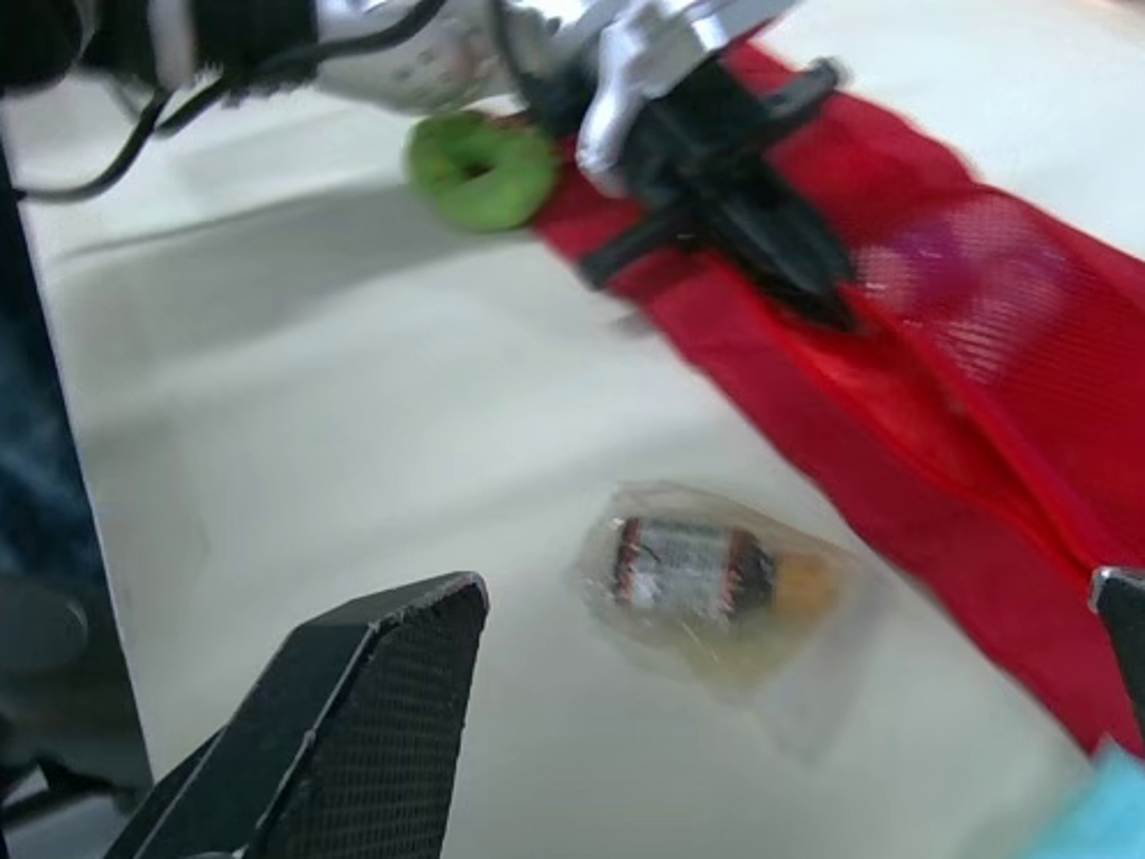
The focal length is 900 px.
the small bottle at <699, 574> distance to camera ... 26.3 cm.
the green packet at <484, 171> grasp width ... 6.2 cm.
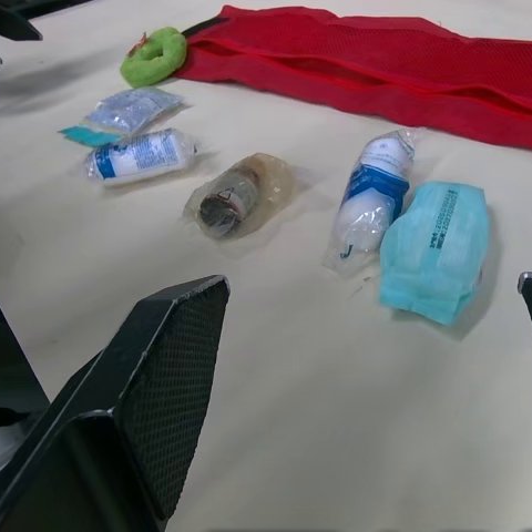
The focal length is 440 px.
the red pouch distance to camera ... 37.3 cm.
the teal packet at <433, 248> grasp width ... 4.8 cm.
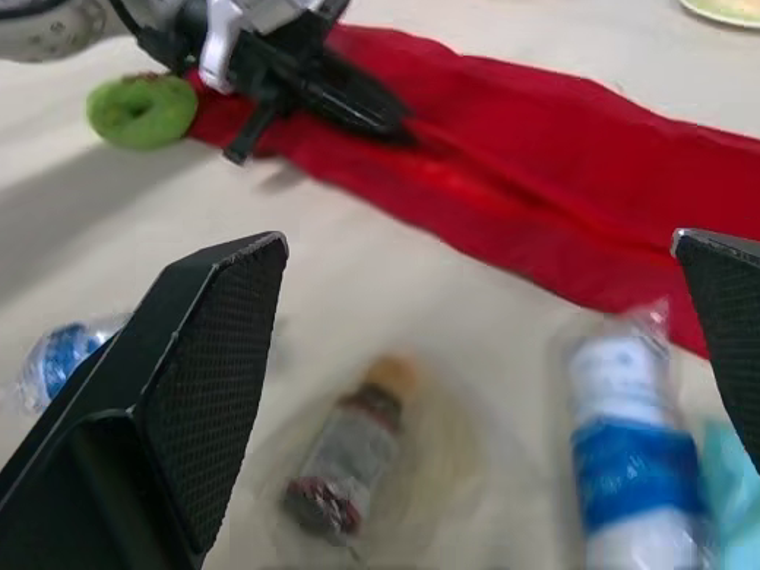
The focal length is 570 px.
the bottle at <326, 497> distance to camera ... 16.9 cm.
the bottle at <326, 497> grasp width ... 2.5 cm.
